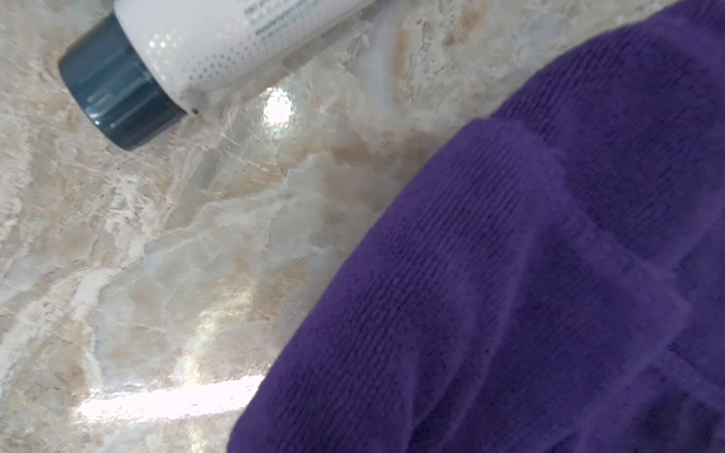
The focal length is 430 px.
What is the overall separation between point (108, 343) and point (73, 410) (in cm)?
2.9

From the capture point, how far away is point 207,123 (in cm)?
13.3

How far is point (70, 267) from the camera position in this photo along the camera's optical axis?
0.137 meters

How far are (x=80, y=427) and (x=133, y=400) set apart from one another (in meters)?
0.023

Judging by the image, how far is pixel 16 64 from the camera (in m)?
0.127

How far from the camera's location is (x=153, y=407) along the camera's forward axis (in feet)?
0.480

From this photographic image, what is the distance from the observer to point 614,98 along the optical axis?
0.117 metres

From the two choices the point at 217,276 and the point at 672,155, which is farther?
the point at 217,276

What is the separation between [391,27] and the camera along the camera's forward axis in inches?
5.19

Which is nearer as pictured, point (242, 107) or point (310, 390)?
point (310, 390)

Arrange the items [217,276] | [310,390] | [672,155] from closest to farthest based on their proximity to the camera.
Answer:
[310,390] → [672,155] → [217,276]

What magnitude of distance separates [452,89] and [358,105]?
0.094 ft

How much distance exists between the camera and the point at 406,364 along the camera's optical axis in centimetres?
8.4

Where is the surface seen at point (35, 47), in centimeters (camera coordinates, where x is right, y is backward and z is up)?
(-9.9, -12.7, 5.1)

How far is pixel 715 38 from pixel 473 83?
0.059 metres

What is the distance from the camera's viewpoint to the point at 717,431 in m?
0.140

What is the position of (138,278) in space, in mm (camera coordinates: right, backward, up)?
(-76, -139, -16)

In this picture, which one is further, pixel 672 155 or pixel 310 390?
pixel 672 155

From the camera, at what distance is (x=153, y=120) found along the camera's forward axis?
11.0 cm

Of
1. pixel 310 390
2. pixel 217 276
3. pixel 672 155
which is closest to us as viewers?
pixel 310 390

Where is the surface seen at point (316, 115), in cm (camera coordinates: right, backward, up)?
(-1.5, -13.5, 3.1)

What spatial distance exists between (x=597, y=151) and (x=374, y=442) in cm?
8.7

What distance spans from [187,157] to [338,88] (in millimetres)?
51
